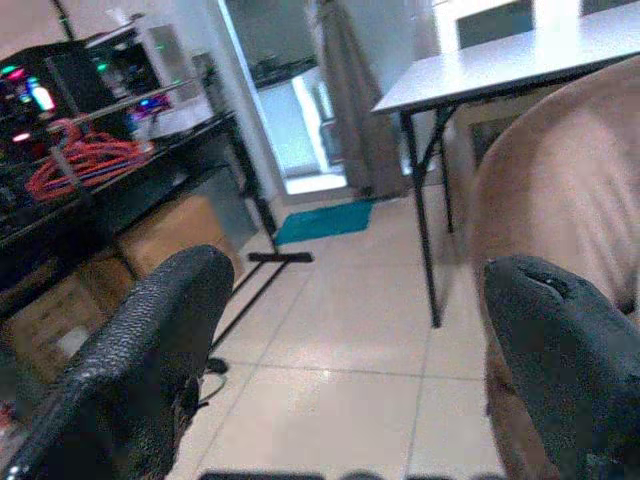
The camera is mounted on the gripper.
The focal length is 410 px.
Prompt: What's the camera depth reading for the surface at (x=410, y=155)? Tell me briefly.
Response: Around 39.4 in.

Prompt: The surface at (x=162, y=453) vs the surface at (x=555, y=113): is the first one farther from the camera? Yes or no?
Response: No.

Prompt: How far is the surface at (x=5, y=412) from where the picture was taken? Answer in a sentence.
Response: It's about 41.2 in away.

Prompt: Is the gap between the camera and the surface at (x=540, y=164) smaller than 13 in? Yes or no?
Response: No.

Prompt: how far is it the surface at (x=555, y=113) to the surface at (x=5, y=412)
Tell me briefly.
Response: Straight line: 55.7 in.

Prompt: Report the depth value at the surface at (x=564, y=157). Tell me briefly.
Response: Estimated at 24.0 in.

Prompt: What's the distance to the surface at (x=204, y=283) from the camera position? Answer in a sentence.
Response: The depth is 3.0 in.

